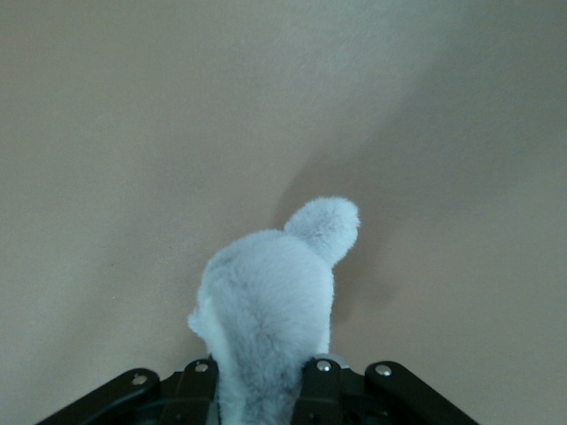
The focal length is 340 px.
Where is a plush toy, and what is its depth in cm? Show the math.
Pixel: (260, 316)
Endpoints: (199, 290), (329, 323)
Apparent span = √((329 − 199)² + (323 − 290)²) = 134 px
Real span ≈ 5.3 cm
Depth = focal length × real span / apparent span = 340 × 5.3 / 134 = 13.4 cm
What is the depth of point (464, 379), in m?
0.257
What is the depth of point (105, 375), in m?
0.273
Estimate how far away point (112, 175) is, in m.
0.244
